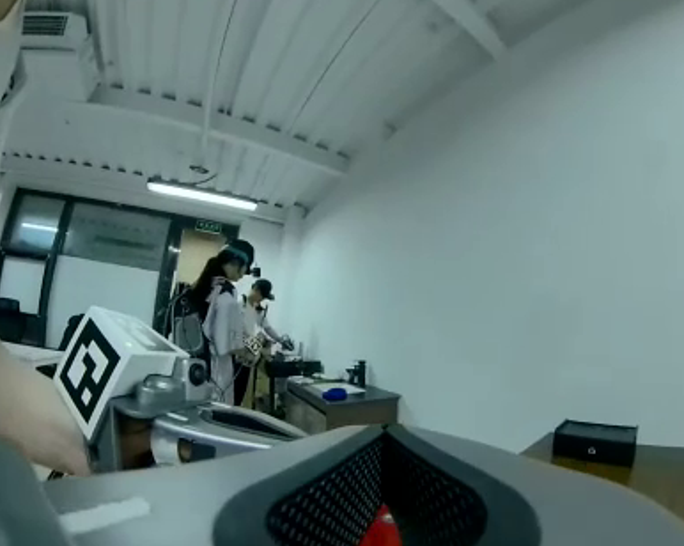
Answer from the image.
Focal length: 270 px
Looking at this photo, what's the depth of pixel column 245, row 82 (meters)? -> About 1.95m
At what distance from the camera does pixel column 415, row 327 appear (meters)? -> About 1.49m
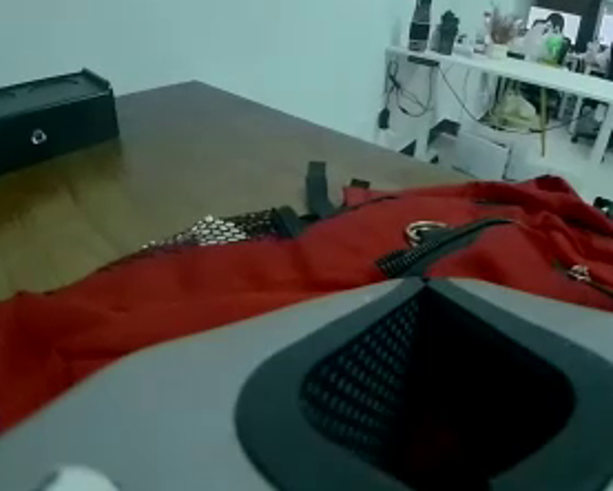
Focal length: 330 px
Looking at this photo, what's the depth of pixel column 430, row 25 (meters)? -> About 1.13m
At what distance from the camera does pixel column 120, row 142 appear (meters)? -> About 0.49m
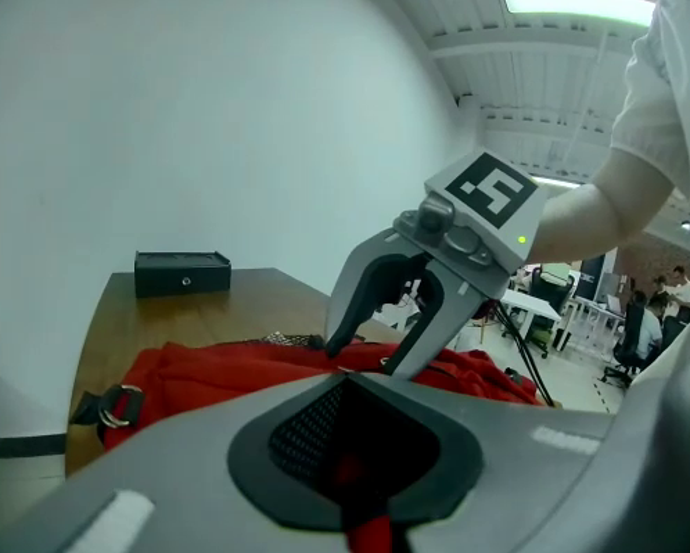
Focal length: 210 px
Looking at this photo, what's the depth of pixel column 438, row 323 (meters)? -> About 0.12m
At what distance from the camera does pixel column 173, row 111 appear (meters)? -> About 0.41m
